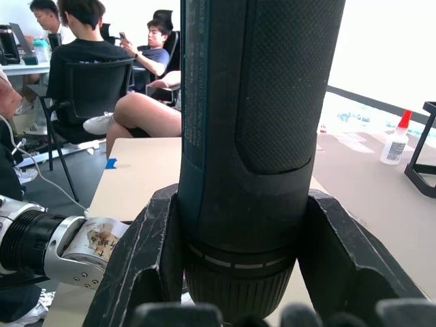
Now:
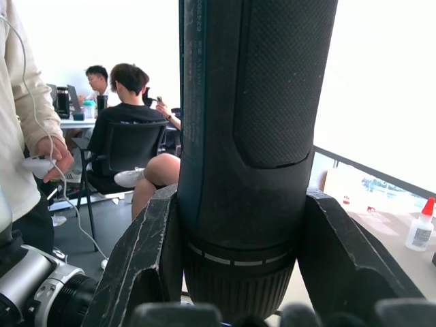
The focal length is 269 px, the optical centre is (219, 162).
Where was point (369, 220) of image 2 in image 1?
[346, 140]
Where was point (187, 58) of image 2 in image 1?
on the gripper
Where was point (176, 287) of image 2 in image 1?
on the gripper
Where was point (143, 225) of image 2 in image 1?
on the gripper
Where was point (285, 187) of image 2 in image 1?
on the gripper
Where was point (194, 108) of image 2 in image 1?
on the gripper
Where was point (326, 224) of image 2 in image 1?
on the gripper
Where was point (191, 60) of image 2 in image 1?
on the gripper
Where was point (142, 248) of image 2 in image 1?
on the gripper
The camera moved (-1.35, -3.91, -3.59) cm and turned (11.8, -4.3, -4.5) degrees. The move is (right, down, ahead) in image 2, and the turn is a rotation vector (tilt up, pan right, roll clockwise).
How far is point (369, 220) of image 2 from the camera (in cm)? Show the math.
Same point in image 1: (346, 140)
Lens distortion: small
Without the rotation = (346, 140) rotated by (-11.8, 4.3, 4.5) degrees = (372, 207)
Shift in y = 207 − 220 = -13 px
Pixels from centre = 207 − 162 = 45 px
Depth = (focal length × move down − pixels from centre × move ahead) / shift = (269 × (-3.91) − 45 × (-3.59)) / (-13) = (-1051.79 − (-161.55)) / (-13) = -890.24 / (-13) = 68.5 cm
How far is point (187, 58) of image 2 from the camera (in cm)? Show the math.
Same point in image 1: it moves with the camera, so can't triangulate
Estimated depth ≈ 6.4 cm
